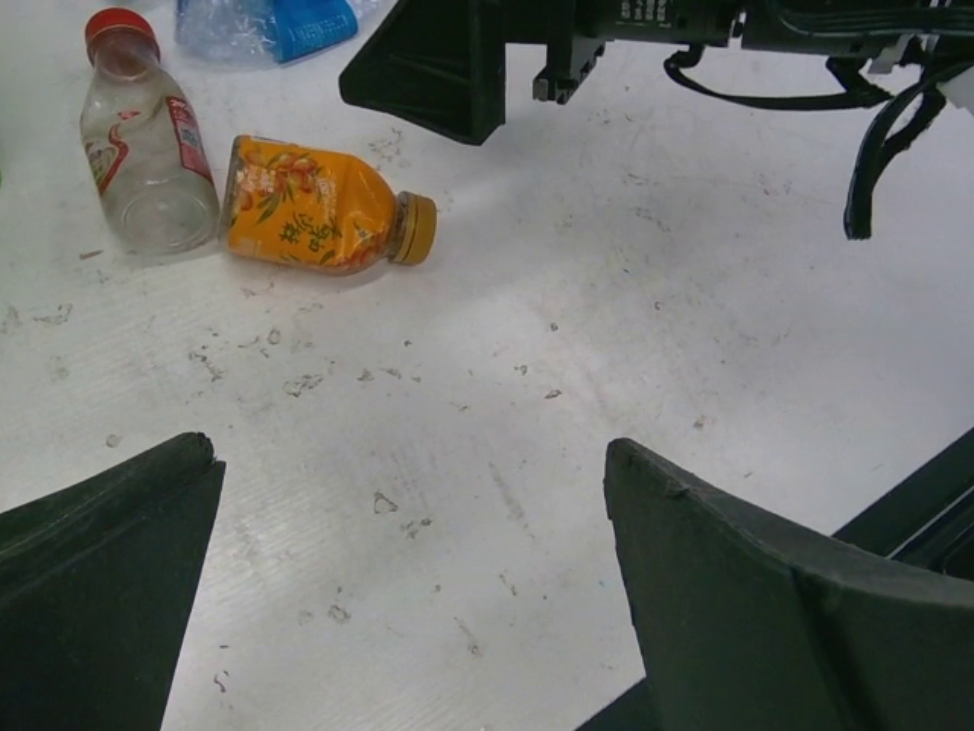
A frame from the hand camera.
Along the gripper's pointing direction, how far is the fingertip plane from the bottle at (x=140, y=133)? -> 0.230 metres.
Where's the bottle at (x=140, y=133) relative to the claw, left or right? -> Left.
